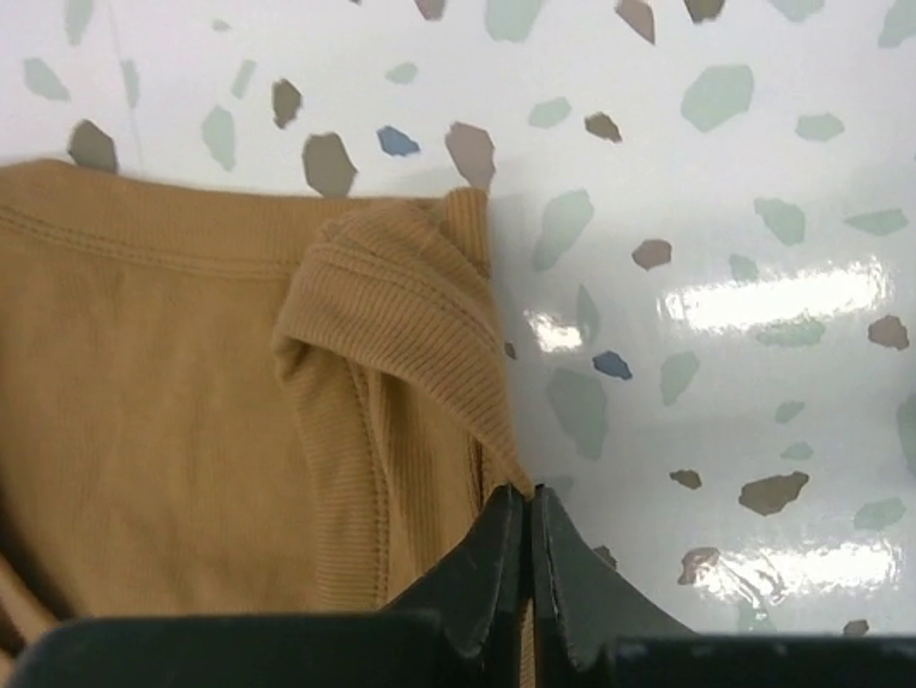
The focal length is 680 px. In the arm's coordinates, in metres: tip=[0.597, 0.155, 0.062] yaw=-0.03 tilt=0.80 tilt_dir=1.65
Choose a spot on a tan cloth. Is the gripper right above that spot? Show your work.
Tan cloth: at (239, 404)
Spot straight below the gripper: (547, 472)
Offset right in the picture ≈ -0.089 m
Offset up in the picture ≈ 0.019 m
Picture right, in the arm's axes = (cos(yaw), sin(yaw)) = (cos(-0.03), sin(-0.03)) = (1.000, -0.030)
Picture up, in the arm's axes = (-sin(yaw), cos(yaw)) = (0.030, 1.000)
Move = offset right × picture right + offset up × picture up = -0.089 × (1.000, -0.030) + 0.019 × (0.030, 1.000) = (-0.088, 0.022) m
Goal = tip + move = (0.597, 0.155) + (-0.088, 0.022) = (0.509, 0.177) m
Distance to move = √((-0.088)² + 0.022²) = 0.091 m
Lined up (within 0.02 m)? 0.091 ≥ 0.02, so no
